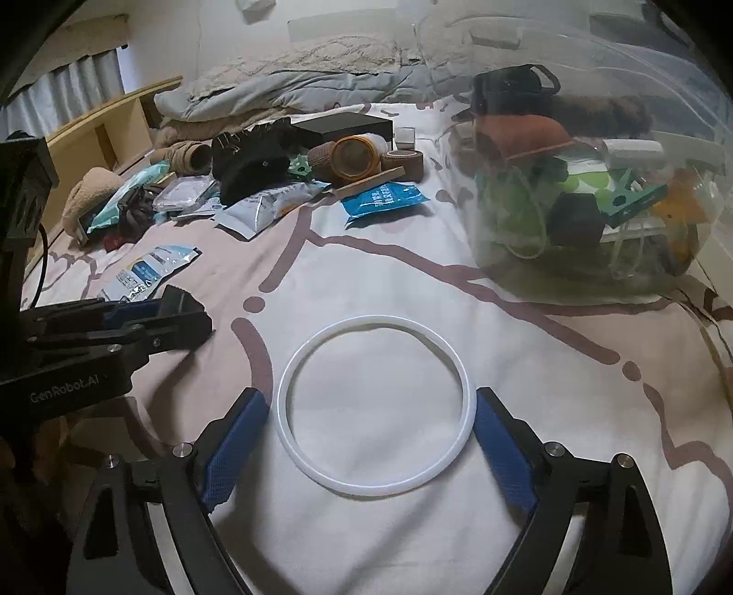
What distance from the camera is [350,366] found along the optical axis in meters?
0.119

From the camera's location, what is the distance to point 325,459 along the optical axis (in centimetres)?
9.4

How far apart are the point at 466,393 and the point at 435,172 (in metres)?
0.221

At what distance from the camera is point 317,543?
72mm

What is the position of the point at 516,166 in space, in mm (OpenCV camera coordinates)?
(73, -75, 115)

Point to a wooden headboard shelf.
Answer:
[114,123]

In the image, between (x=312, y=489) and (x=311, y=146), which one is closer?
(x=312, y=489)

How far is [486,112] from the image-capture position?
4.47 inches

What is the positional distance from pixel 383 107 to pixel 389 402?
0.464m

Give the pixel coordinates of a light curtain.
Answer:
[68,87]

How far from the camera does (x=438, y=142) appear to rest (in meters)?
0.307

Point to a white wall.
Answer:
[183, 32]

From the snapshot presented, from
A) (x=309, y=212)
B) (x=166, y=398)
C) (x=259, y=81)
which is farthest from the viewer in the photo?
(x=259, y=81)

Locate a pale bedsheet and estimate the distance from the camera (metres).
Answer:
[376, 526], 0.075 metres

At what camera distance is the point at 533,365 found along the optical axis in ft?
0.352

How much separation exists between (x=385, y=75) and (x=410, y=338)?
713 mm

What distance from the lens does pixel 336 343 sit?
4.99 inches

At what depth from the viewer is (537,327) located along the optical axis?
12.0 centimetres

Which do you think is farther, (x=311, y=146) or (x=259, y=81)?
(x=259, y=81)

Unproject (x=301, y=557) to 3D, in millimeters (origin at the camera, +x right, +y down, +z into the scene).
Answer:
(-22, 79, 68)

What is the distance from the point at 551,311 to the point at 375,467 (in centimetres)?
11.2

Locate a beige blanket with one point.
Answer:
(320,50)
